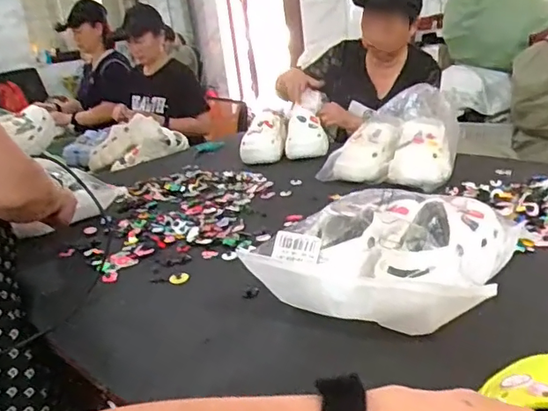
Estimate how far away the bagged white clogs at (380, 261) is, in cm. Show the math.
Edges: (241, 249), (481, 302)
True span ≈ 33.9 cm
Span in pixels = √((481 - 241)² + (302 - 249)²) = 246 px
Focal length ≈ 540 px
Depth = focal length · true span / span in pixels = 540 · 33.9 / 246 = 74.4 cm
